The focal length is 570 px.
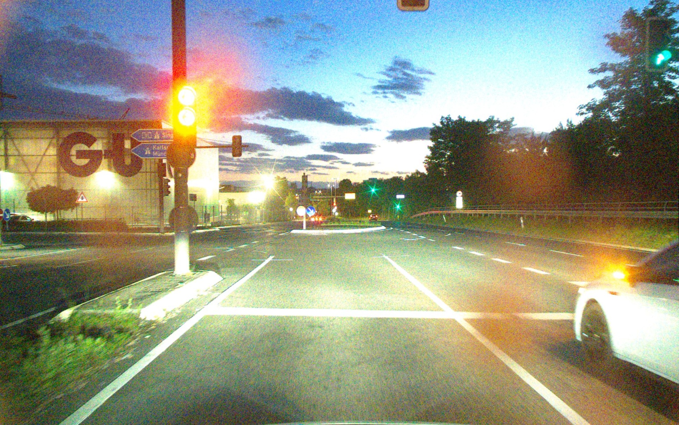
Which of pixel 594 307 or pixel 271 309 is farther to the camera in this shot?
pixel 271 309

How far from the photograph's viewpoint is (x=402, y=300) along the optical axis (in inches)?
378

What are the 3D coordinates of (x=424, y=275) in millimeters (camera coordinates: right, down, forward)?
(1868, 1478, 13464)

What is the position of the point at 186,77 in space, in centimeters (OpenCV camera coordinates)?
(-319, -253, 1147)

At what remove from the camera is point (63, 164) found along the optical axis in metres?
65.8

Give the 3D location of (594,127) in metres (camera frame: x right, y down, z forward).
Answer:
(14.94, -4.65, 34.16)

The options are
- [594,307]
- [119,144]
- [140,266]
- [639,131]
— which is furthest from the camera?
[119,144]

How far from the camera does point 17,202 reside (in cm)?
6618

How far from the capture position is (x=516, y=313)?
8569 mm

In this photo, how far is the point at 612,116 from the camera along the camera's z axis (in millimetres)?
33785

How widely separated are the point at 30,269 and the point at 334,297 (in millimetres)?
10761

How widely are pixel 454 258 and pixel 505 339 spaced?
1153cm

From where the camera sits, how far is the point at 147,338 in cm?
660

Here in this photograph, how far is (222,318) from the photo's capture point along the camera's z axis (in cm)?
778

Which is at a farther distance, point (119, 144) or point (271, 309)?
point (119, 144)

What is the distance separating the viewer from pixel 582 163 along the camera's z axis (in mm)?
42284

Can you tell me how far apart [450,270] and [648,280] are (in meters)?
9.69

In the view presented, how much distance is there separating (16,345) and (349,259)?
12.0 meters

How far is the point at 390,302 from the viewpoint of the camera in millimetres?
9315

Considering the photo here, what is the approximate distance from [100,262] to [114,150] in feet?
173

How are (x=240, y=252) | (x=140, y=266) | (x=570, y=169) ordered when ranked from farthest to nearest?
(x=570, y=169) → (x=240, y=252) → (x=140, y=266)

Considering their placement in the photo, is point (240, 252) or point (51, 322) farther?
point (240, 252)

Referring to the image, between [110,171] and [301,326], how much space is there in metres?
65.1
